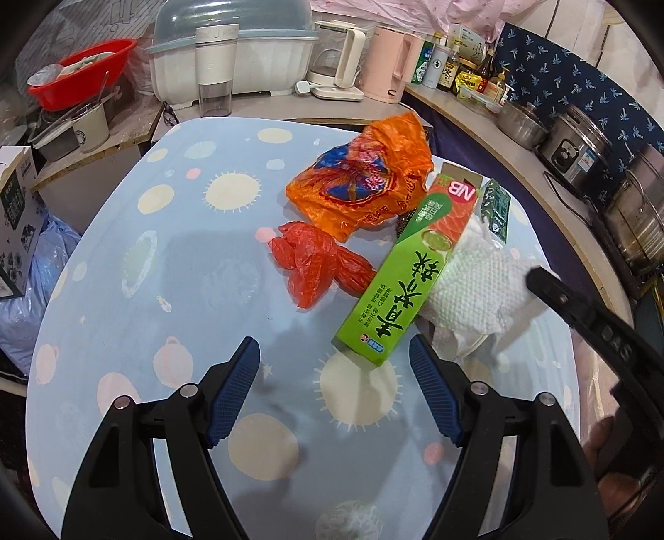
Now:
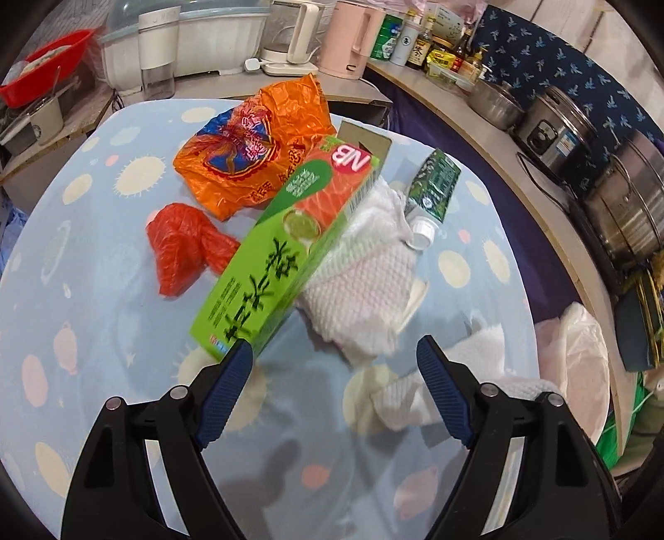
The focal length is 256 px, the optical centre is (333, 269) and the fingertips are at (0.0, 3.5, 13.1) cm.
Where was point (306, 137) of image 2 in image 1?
[420, 169]
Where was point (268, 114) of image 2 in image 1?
[384, 149]
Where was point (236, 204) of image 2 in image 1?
[355, 226]
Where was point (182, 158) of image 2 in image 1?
[298, 190]
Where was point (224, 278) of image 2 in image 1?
[374, 286]
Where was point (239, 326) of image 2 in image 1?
[391, 323]
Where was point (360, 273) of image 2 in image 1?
[472, 277]
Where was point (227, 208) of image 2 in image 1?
[347, 230]
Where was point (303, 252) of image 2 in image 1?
[442, 260]
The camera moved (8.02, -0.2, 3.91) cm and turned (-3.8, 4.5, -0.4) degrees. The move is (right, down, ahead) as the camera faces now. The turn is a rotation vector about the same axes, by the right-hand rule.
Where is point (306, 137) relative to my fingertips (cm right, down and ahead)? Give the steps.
Same point in image 1: (420, 169)
Lens distortion: too large to triangulate
Depth: about 16.2 cm
Right of the camera: about -1.9 cm
Down from the camera: about -9.3 cm
From the fingertips = (right, down, depth) - fingertips = (-1.9, -9.3, 16.2) - (0.0, 3.5, 13.1) = (-1.9, -12.8, 3.1) cm
Between the fingers? no
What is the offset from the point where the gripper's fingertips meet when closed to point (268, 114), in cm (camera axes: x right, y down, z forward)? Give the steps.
Same point in image 1: (384, 149)
Lens distortion: too large to triangulate
Depth: about 15.2 cm
Right of the camera: about -4.6 cm
Down from the camera: about -10.9 cm
From the fingertips = (right, down, depth) - fingertips = (-4.6, -10.9, 15.2) - (0.0, 3.5, 13.1) = (-4.6, -14.4, 2.1) cm
Between the fingers? no
